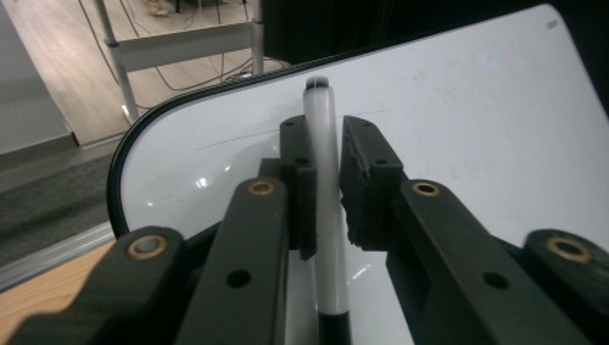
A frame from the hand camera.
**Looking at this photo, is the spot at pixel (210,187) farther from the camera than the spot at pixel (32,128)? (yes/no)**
No

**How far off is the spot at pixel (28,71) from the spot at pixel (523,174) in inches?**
59 inches

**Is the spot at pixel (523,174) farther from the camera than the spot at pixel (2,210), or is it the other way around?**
The spot at pixel (2,210)

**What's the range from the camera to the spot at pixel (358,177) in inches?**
3 inches

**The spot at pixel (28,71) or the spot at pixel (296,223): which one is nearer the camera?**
The spot at pixel (296,223)

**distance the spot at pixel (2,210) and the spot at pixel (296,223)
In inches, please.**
57 inches

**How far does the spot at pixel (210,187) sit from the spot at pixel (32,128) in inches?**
60 inches

